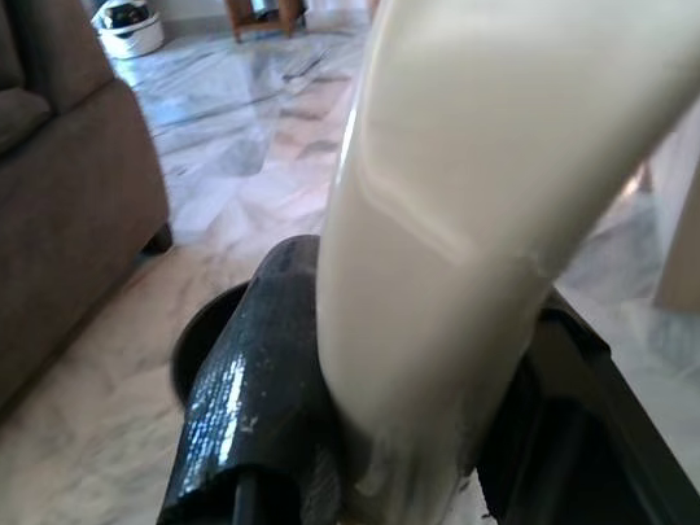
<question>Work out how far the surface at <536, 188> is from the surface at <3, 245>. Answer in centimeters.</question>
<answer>104.3 cm or so.</answer>
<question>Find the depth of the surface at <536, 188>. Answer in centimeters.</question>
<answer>It's roughly 7.2 cm from the lens.</answer>
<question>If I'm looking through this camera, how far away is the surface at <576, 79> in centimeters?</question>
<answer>It's roughly 6.7 cm from the lens.</answer>
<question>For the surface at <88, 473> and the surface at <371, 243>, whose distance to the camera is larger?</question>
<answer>I'd go with the surface at <88, 473>.</answer>
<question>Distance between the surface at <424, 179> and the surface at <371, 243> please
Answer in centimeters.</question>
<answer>Straight line: 1.4 cm.</answer>
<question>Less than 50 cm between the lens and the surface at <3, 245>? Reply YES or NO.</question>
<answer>NO</answer>
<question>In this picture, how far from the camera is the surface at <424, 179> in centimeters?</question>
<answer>That's 7.9 cm.</answer>
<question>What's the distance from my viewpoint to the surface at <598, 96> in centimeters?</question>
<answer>6.6 cm.</answer>
